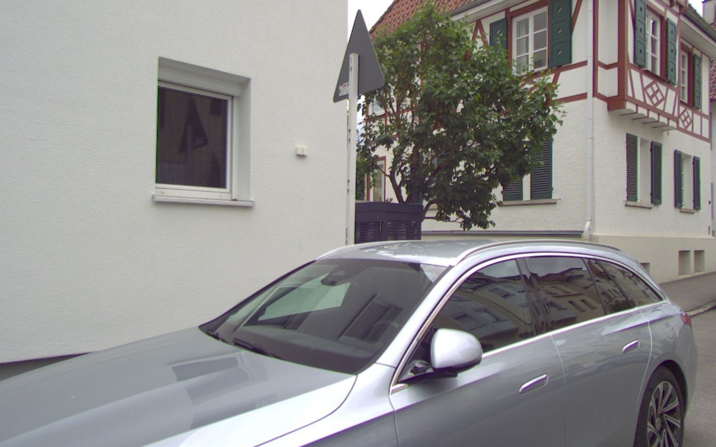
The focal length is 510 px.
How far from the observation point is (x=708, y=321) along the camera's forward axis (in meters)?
8.51

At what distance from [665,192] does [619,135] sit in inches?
115

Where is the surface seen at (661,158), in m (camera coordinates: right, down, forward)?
(7.94, -1.63, 13.24)

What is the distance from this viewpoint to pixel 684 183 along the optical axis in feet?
46.8

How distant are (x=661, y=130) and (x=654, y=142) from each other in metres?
0.59

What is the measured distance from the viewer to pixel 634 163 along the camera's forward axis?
1244 centimetres

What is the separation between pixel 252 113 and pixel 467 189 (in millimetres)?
3766

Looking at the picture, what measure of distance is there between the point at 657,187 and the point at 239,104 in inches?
464

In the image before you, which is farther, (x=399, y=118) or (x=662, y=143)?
(x=662, y=143)

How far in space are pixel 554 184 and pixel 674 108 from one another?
13.9 ft

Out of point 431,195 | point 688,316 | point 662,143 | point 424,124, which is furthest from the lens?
point 662,143

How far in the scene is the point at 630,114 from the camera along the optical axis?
12.3m

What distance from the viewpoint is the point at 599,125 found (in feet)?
37.1

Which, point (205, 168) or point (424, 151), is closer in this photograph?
point (205, 168)

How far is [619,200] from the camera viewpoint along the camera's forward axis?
465 inches

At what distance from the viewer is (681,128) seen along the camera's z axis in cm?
1441

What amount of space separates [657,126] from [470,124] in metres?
7.70

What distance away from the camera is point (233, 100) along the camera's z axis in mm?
5708

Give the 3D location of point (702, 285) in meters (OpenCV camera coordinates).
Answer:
(8.41, 1.45, 12.33)

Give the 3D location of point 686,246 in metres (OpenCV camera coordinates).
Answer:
(9.22, 0.63, 14.18)

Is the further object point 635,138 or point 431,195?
point 635,138

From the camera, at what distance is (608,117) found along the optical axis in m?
11.7

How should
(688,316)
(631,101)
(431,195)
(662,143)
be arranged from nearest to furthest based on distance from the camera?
1. (431,195)
2. (688,316)
3. (631,101)
4. (662,143)
